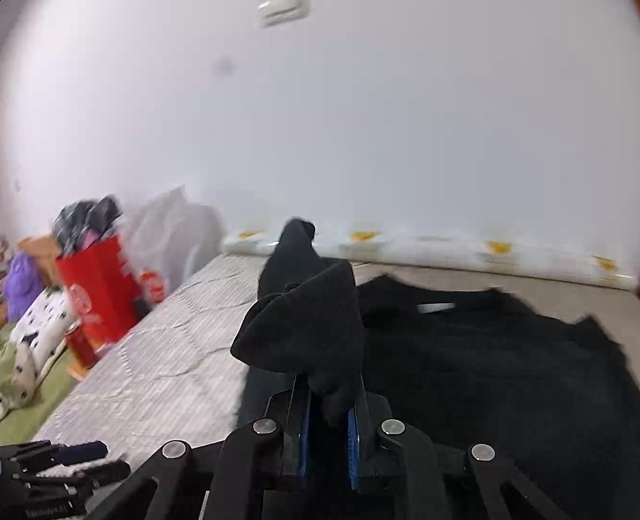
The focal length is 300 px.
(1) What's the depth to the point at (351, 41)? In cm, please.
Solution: The point at (351, 41) sits about 43.2 centimeters away.
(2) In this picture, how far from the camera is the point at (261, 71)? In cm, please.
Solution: It's 50.5 centimeters away.
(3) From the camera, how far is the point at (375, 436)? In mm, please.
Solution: Maybe 72 millimeters.
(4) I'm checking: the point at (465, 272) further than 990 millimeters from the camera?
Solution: no
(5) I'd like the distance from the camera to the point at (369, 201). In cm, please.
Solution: Around 55.0 centimeters.
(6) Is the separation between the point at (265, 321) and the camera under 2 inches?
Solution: no
